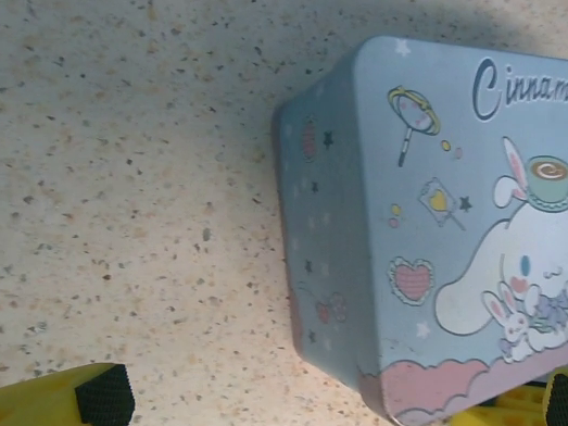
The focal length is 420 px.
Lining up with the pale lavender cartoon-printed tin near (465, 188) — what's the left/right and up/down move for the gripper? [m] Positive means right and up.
[+0.045, +0.019]
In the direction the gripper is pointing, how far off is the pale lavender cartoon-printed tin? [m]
0.073
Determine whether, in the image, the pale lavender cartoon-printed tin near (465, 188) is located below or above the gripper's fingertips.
above
